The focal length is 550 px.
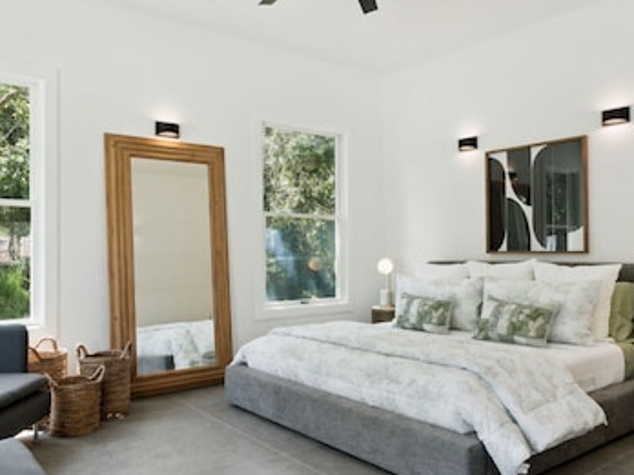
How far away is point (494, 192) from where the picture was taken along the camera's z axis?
509 centimetres

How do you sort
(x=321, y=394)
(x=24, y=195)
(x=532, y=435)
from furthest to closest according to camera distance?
1. (x=24, y=195)
2. (x=321, y=394)
3. (x=532, y=435)

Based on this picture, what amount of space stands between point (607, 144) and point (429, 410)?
2.87m

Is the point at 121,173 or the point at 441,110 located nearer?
the point at 121,173

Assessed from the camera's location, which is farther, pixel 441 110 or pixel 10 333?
pixel 441 110

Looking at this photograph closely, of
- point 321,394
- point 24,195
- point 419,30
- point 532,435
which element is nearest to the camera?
point 532,435

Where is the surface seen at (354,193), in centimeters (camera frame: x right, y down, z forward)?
(42, -47, 603)

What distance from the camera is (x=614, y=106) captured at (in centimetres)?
425

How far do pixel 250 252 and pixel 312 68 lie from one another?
6.68 ft

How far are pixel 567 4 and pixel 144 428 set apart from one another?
451cm

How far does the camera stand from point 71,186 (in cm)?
434

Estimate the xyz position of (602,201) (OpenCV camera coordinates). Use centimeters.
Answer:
(229, -29, 432)

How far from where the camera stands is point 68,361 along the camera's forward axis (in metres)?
4.24

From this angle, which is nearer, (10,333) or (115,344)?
(10,333)

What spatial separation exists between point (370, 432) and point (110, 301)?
253cm

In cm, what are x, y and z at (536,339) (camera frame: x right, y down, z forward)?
(145, 68, 355)

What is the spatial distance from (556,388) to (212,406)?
2.53 metres

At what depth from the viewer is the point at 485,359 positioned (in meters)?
2.75

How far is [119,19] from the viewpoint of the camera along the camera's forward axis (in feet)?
15.1

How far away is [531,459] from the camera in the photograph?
260cm

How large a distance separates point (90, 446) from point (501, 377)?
248 cm

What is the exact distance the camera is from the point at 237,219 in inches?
203

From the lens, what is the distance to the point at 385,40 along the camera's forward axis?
5253 millimetres
